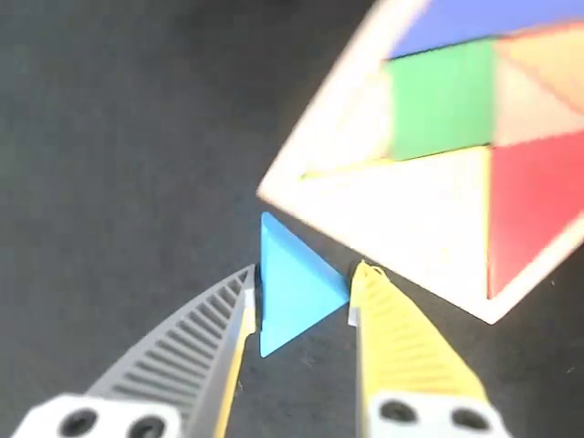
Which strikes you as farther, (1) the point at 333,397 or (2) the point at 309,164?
(1) the point at 333,397

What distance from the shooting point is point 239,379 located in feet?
0.678

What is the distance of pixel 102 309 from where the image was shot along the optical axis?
0.189 m

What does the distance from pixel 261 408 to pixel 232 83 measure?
162 millimetres

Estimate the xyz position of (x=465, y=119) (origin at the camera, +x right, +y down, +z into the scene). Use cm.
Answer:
(6.4, -3.3, 14.5)

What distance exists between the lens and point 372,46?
135mm

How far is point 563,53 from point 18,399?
28.5 cm

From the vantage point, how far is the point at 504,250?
166 mm

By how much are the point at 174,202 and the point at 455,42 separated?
115 mm

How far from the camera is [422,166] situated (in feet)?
0.500

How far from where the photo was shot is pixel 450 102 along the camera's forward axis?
14.3 centimetres

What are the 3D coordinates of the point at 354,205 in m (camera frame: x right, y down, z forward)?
(0.028, -0.003, 0.160)

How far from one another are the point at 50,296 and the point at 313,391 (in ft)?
0.435

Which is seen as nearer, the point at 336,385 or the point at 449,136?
the point at 449,136

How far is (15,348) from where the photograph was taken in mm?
201

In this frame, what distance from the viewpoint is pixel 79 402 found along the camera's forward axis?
0.237 ft

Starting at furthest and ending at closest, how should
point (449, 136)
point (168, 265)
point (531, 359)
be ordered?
point (531, 359) → point (168, 265) → point (449, 136)
